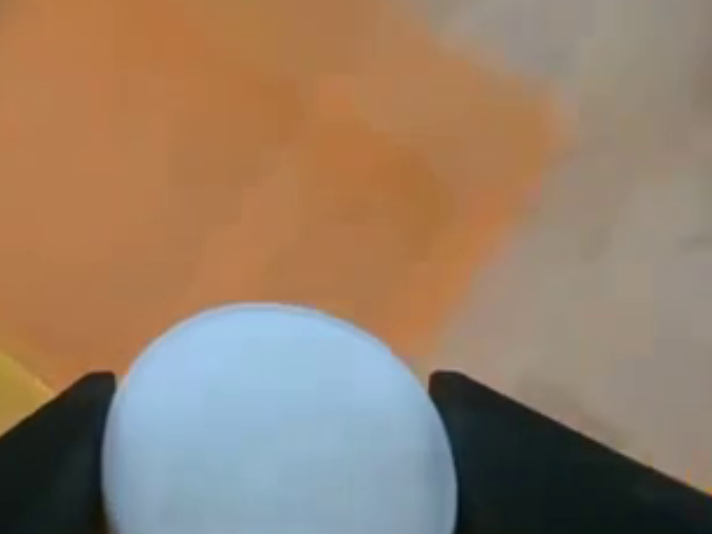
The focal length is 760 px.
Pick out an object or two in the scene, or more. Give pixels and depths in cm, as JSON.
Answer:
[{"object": "orange bin", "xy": [155, 155], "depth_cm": 32.1}, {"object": "white cap", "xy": [272, 471], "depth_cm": 9.0}]

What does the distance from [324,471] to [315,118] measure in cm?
26.6

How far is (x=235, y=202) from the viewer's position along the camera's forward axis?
12.71 inches

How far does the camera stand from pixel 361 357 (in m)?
0.100

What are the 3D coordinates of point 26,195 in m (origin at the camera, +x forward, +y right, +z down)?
(0.303, -0.139, -0.031)

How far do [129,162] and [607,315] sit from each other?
0.700ft

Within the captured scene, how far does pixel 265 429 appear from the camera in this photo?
92 millimetres

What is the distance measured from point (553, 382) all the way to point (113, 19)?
24.8 centimetres

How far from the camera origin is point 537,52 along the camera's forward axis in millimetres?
375

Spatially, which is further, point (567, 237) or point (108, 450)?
point (567, 237)

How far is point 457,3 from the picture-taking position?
374 mm

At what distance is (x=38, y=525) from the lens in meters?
0.066

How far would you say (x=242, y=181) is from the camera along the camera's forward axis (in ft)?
1.070

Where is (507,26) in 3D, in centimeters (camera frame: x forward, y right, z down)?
(37.6, 6.8, -11.2)

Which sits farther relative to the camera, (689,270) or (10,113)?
(689,270)

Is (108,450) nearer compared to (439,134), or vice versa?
(108,450)

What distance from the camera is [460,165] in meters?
0.350

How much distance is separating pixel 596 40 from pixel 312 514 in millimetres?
343
